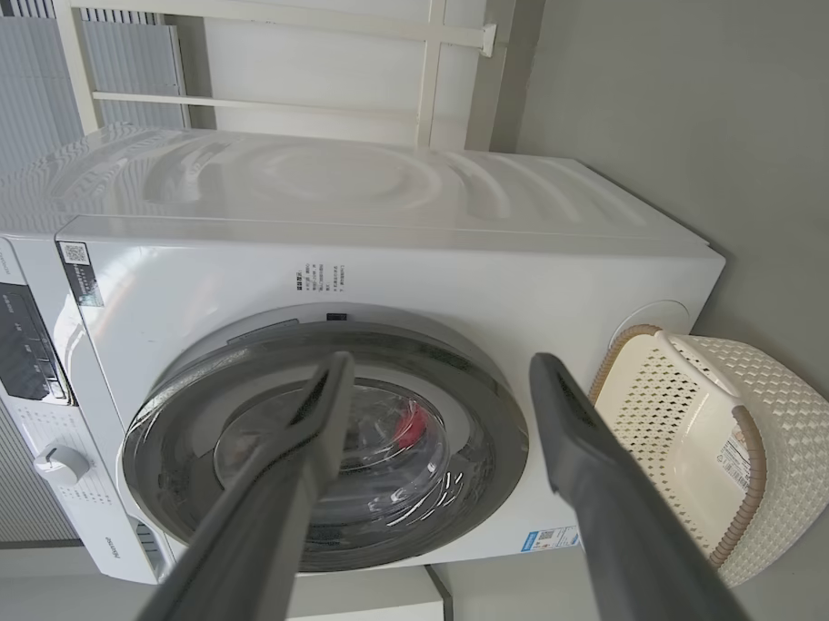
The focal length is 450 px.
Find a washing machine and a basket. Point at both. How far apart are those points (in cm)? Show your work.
Washing machine: at (184, 259), depth ≈ 41.4 cm
Basket: at (721, 474), depth ≈ 55.6 cm
Offset in the image plane ≈ 64.8 cm
Depth offset = 55.6 − 41.4 = 14.2 cm
Straight-line distance = √(offset in the image plane² + depth offset²) = √(64.8² + 14.2²) = 66.3 cm
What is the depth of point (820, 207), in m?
0.438
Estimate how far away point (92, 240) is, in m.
0.393
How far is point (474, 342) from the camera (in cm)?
52.2
